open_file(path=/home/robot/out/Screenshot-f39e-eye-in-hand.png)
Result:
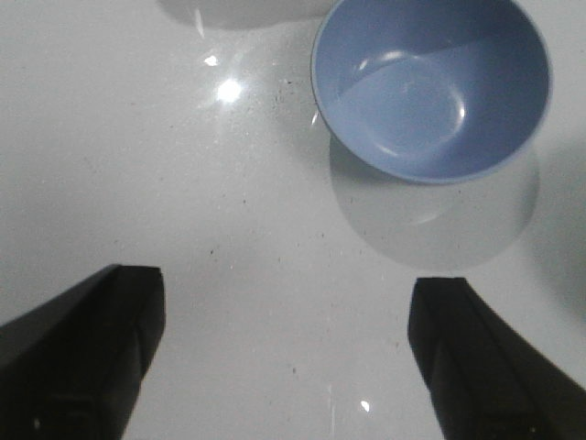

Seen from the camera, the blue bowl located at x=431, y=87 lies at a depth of 311 millimeters.
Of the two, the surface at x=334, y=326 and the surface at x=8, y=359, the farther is the surface at x=334, y=326.
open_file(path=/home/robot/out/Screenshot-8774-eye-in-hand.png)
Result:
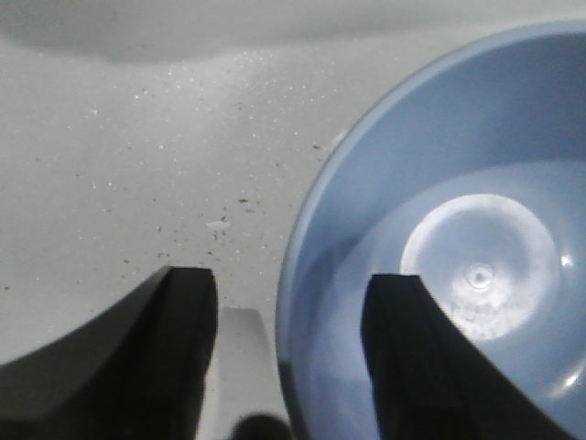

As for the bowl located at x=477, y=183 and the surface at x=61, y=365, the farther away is the bowl located at x=477, y=183.
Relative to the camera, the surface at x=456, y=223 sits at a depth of 158 millimeters.
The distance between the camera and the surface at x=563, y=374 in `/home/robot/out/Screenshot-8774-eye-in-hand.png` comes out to 161 millimeters.
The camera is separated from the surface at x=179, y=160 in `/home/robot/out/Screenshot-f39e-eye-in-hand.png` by 306 millimeters.
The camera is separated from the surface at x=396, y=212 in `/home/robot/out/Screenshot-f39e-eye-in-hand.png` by 293 millimeters.
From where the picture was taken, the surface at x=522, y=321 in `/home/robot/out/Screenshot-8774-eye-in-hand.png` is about 160 millimeters away.
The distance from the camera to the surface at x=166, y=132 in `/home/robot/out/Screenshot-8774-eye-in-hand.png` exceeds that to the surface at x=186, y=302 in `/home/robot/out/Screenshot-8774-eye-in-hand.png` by 60 millimeters.
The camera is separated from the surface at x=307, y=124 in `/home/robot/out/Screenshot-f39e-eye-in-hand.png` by 311 millimeters.
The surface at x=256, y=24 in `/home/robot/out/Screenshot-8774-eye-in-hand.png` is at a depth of 157 millimeters.
